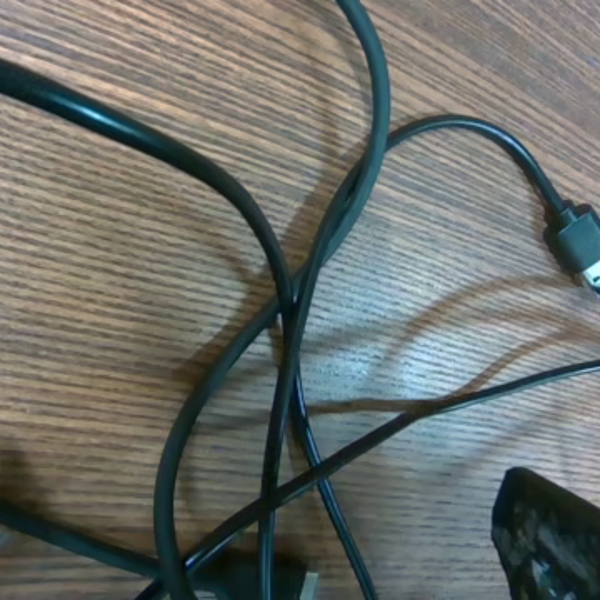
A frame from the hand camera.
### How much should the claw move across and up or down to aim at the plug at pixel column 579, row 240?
10.5cm right, 1.6cm up

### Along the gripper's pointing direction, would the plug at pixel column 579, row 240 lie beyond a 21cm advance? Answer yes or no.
No

